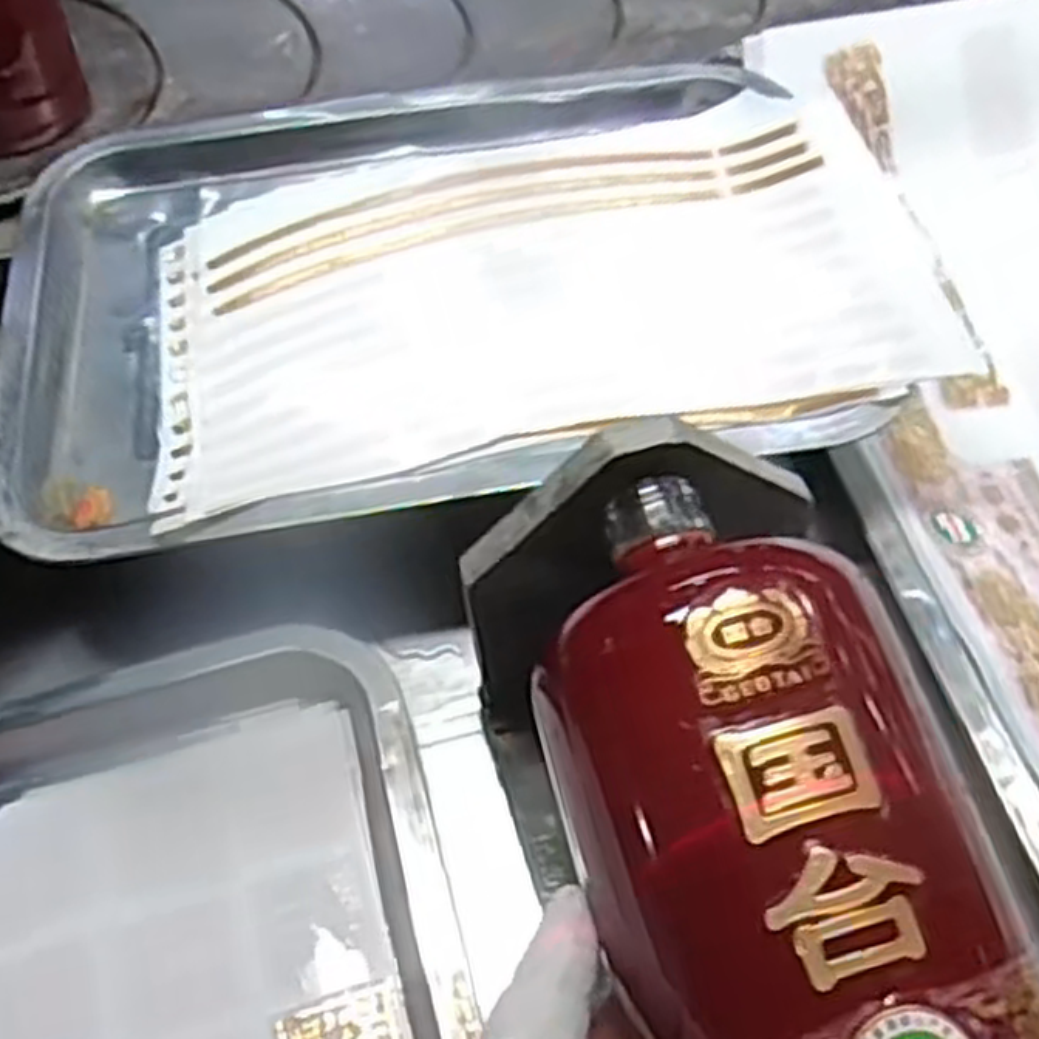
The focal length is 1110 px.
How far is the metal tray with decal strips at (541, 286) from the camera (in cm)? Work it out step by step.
Edge pixels: (0, 474), (967, 316)
Physical size ≈ 36.7 cm
Size in pixels = √((967 − 0)² + (474 − 316)²) = 980 px
Depth = focal length × physical size / size in pixels = 1110 × 36.7 / 980 = 41.6 cm
